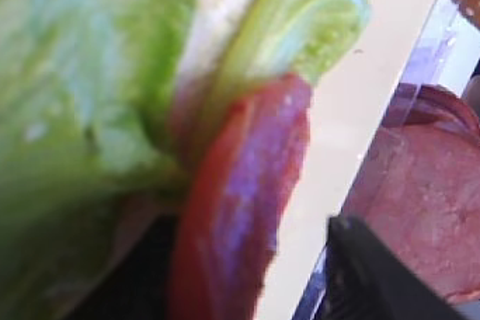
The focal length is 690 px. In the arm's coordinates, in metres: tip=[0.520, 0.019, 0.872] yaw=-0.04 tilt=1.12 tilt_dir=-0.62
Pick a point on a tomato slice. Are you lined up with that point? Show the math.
Tomato slice: pixel (228, 281)
Where the gripper would land, going straight down: (122, 193)
Offset right in the picture ≈ -0.014 m (measured in the arm's xy plane; from this camera angle, the point appears right of the landing spot)
Offset up in the picture ≈ 0.019 m (measured in the arm's xy plane; from this camera angle, the point appears below the landing spot)
Picture right, in the arm's axes = (cos(yaw), sin(yaw)) = (cos(-0.04), sin(-0.04)) = (0.999, -0.040)
Picture up, in the arm's axes = (-sin(yaw), cos(yaw)) = (0.040, 0.999)
Move = offset right × picture right + offset up × picture up = -0.014 × (0.999, -0.040) + 0.019 × (0.040, 0.999) = (-0.013, 0.020) m
New position = tip + move = (0.520, 0.019) + (-0.013, 0.020) = (0.507, 0.039) m
Distance to move = √((-0.013)² + 0.020²) = 0.024 m
Lined up (within 0.02 m)? 0.024 ≥ 0.02, so no
